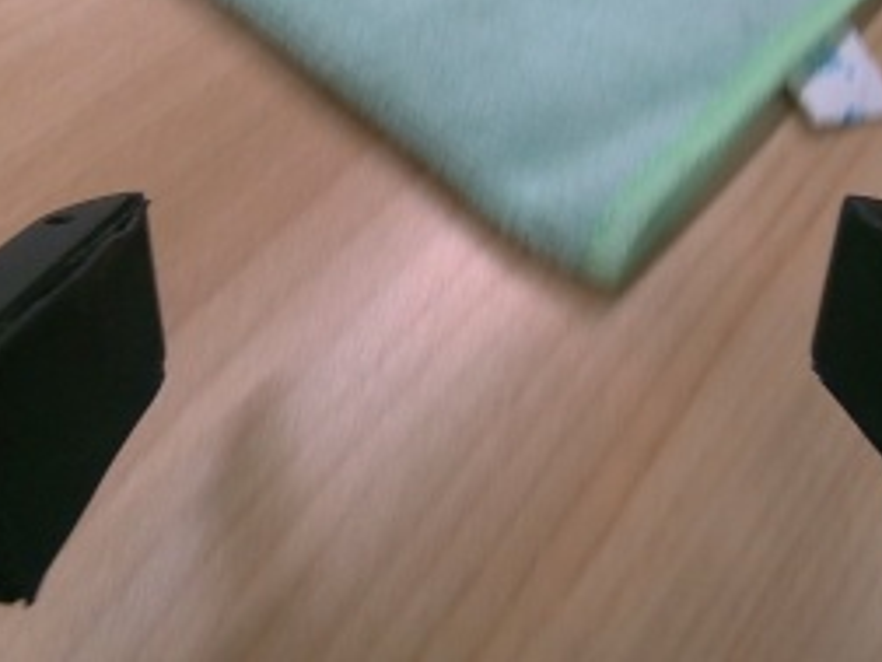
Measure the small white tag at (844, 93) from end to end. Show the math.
Real span ≈ 1.6 cm
Opposite edges: (819, 54), (860, 119)
Span in the image = √((860 - 819)² + (119 - 54)²) = 77 px
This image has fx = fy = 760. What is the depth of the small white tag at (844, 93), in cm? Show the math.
Distance from the camera = focal length · real span / span in the image = 760 · 1.6 / 77 = 15.8 cm
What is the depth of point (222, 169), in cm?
14.6
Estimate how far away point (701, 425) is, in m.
0.125
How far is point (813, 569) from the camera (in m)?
0.116
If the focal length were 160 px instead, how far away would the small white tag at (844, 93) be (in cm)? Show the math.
Distance from the camera = focal length · real span / span in the image = 160 · 1.6 / 77 = 3.3 cm
